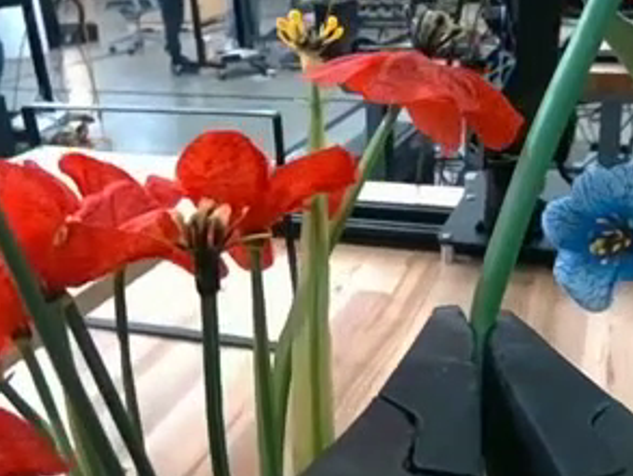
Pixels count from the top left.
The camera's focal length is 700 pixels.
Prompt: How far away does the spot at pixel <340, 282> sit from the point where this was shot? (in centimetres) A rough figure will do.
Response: Approximately 63 centimetres.

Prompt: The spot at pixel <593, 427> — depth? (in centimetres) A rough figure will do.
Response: Approximately 7 centimetres.

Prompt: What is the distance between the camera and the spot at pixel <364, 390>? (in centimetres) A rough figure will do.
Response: Approximately 48 centimetres.

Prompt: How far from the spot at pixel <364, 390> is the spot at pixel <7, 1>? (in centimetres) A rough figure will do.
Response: Approximately 378 centimetres.

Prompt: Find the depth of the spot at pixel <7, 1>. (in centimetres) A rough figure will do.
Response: Approximately 368 centimetres.

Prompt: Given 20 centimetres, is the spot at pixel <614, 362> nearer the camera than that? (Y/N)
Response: N.

